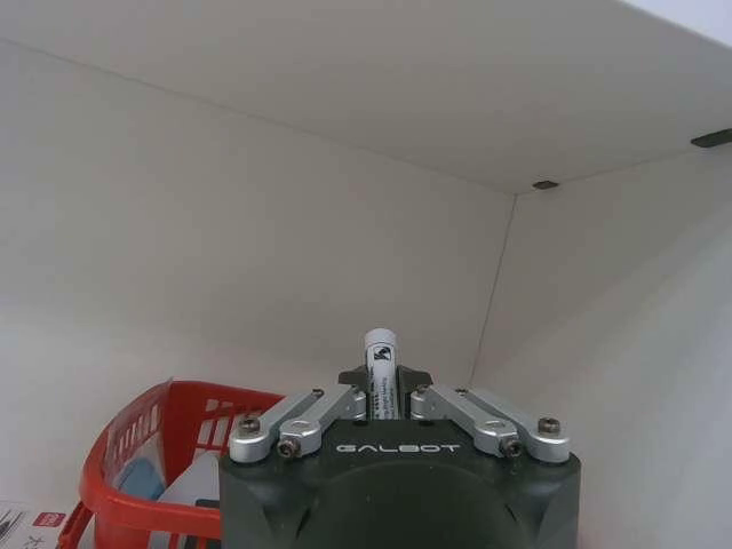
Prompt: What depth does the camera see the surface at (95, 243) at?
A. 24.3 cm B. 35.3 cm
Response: B. 35.3 cm

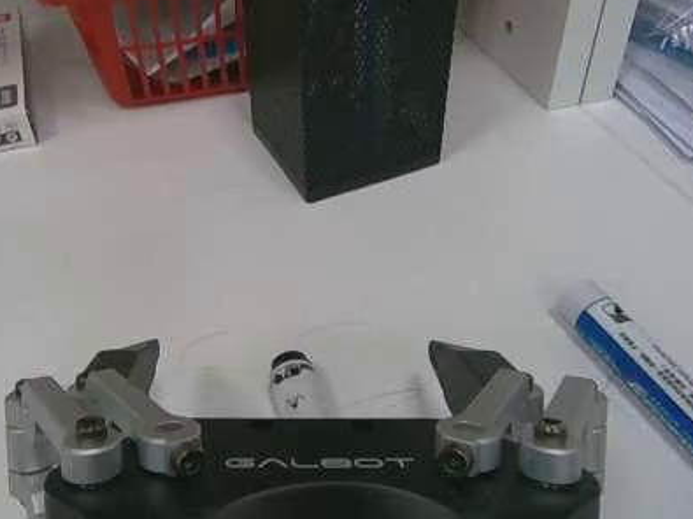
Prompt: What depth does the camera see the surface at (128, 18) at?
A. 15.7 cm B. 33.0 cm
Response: B. 33.0 cm

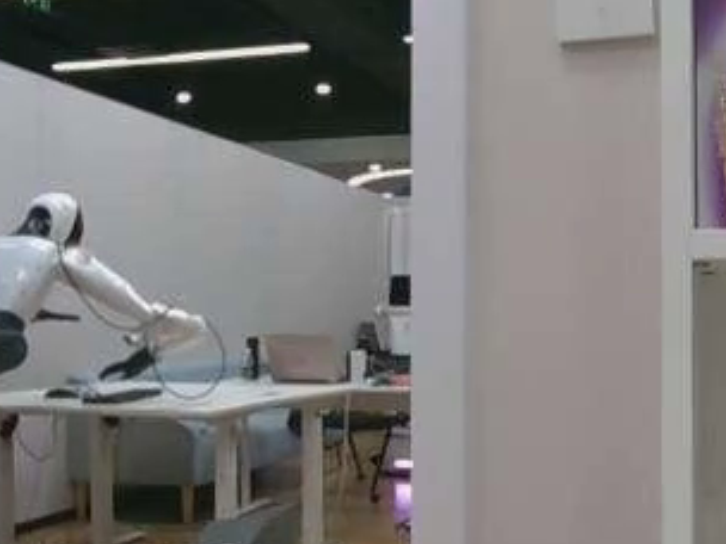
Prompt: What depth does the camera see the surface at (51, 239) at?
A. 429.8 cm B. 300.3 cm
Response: B. 300.3 cm

